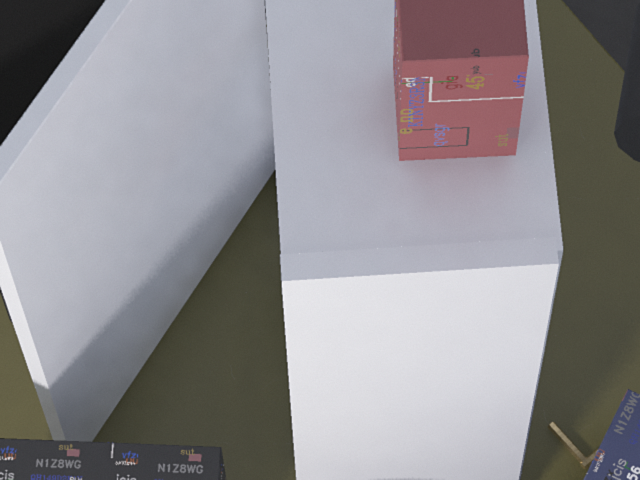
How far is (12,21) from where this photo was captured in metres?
2.191

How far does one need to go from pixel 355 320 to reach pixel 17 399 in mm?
519

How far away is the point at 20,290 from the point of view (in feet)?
5.367

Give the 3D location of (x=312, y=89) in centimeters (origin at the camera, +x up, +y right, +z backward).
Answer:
(9.0, -0.4, -152.7)

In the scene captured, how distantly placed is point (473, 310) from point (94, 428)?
1.658 feet

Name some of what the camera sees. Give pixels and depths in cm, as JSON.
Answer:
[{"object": "box", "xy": [459, 77], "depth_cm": 141.0}]

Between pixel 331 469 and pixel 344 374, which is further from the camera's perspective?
pixel 331 469

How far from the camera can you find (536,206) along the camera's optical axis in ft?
4.905

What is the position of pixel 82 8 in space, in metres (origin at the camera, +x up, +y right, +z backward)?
(0.205, -0.210, -2.252)

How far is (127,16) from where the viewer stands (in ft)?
5.121

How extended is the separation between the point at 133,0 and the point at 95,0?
0.707 metres

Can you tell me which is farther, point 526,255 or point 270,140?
point 270,140

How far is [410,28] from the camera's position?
139.8 centimetres

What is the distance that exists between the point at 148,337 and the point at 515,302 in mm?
503

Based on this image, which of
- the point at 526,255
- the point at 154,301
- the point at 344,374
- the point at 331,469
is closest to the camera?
the point at 526,255

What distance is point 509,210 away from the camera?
149.4 centimetres

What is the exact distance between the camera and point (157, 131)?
68.08 inches

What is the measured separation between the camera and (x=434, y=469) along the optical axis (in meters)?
1.819
